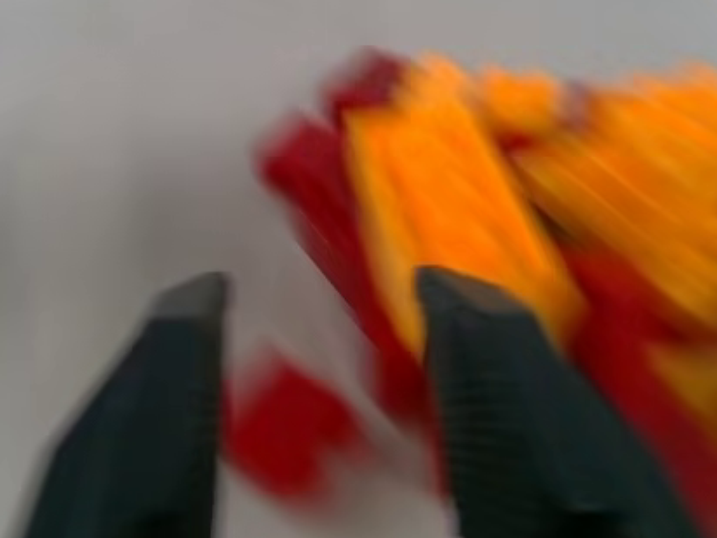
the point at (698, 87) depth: 222 mm
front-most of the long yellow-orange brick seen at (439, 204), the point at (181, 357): The point at (181, 357)
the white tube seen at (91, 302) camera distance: Not in frame
